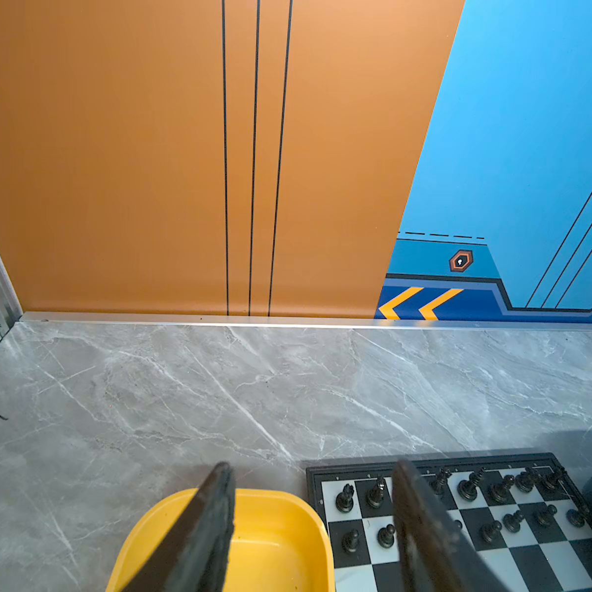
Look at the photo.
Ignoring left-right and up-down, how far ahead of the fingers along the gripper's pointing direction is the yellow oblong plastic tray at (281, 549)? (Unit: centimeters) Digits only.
12
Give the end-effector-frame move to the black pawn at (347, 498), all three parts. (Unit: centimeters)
right by 4, down by 23, forward by 14
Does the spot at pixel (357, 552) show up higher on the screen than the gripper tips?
No.
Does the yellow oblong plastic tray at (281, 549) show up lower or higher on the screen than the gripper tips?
Lower.
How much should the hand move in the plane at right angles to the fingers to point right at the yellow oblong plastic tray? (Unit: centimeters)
left by 3, down by 26
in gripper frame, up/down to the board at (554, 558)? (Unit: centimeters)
down by 28
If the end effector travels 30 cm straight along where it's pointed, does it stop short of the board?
No.
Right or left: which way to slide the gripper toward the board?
right
